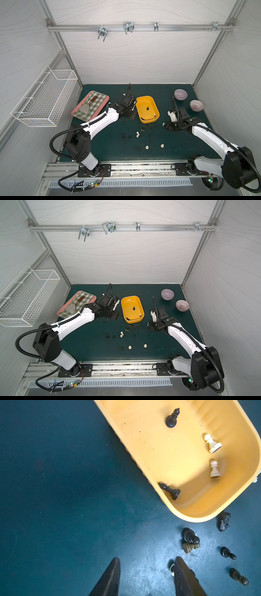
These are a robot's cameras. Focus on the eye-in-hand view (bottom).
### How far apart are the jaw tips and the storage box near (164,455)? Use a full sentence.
Measured from the fingertips, the storage box near (164,455) is 6.9 inches away.

